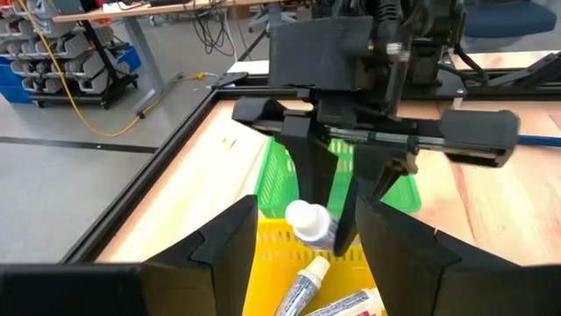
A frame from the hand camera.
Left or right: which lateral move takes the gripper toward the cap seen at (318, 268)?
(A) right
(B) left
A
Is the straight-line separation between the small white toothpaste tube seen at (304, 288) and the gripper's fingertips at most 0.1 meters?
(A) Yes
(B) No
B
